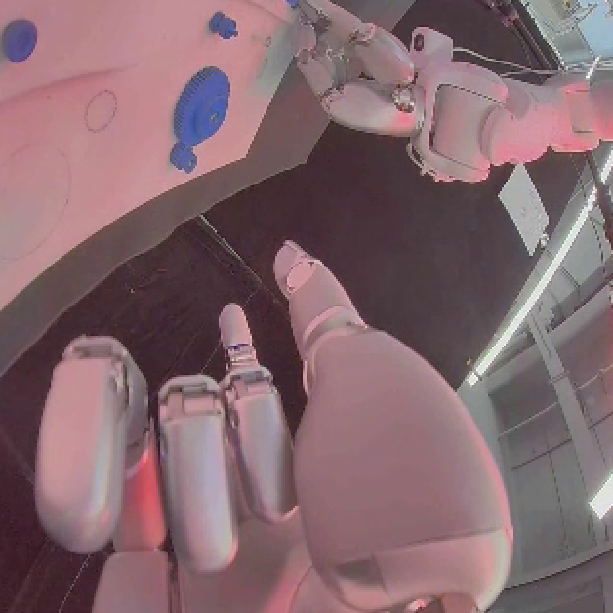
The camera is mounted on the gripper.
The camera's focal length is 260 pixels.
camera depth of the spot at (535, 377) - 223.6 centimetres
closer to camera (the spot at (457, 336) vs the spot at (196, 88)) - The spot at (196, 88)
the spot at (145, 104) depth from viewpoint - 15.5 centimetres
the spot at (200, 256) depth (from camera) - 79.8 centimetres
